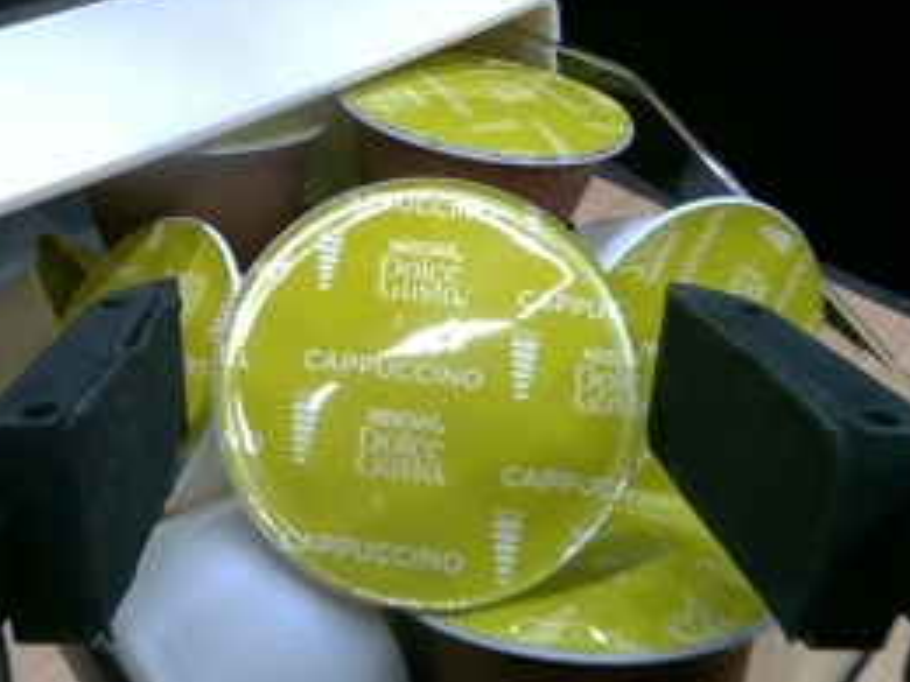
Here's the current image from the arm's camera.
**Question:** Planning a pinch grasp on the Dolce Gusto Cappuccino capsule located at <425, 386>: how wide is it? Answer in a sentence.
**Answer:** The real width of the Dolce Gusto Cappuccino capsule located at <425, 386> is roughly 5 cm.

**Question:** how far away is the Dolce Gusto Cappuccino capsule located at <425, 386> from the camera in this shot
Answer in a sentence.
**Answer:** Along the camera's viewing axis, the Dolce Gusto Cappuccino capsule located at <425, 386> is 8 cm out.

